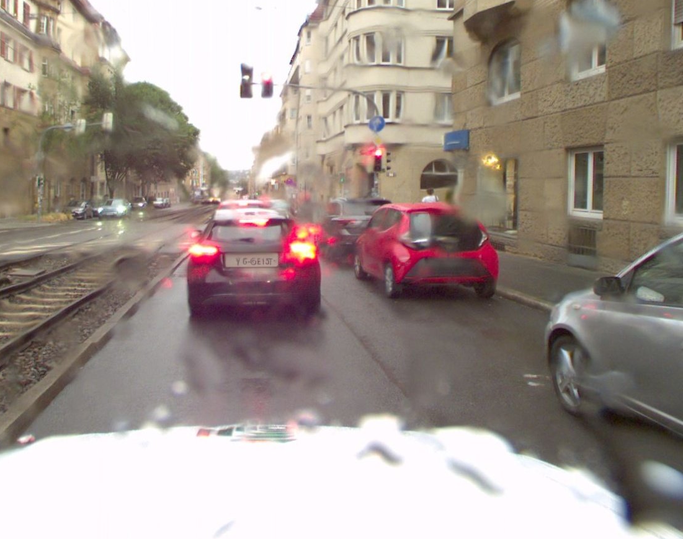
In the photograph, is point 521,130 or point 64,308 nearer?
point 64,308

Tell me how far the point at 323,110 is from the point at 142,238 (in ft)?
95.6

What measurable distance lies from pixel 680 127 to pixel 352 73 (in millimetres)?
26378

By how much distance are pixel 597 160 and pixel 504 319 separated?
622cm

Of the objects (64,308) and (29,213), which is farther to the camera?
(29,213)

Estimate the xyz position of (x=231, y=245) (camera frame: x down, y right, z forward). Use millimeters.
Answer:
(-305, -1451, 7595)

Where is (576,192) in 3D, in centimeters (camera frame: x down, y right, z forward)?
(-164, 472, 1343)

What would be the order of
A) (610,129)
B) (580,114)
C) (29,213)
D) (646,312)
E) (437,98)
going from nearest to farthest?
(646,312) < (610,129) < (580,114) < (437,98) < (29,213)

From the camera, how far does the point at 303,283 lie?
7.74 meters

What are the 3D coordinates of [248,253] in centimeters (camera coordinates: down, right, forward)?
(-21, -123, 761)

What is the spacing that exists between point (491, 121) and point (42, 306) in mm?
12734

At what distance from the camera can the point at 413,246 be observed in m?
9.36

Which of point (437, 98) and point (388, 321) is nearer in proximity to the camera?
point (388, 321)

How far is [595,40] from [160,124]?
167 ft

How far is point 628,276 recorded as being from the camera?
4402mm

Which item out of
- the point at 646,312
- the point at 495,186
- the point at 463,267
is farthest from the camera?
the point at 495,186

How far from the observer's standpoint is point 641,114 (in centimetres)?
1100

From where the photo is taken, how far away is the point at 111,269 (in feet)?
43.8

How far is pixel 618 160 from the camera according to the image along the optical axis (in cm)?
1166

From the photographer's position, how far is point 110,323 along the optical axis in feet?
23.1

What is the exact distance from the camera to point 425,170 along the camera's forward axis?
132 ft

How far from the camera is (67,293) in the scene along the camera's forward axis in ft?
32.6

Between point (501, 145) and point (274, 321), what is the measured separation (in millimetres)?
10771
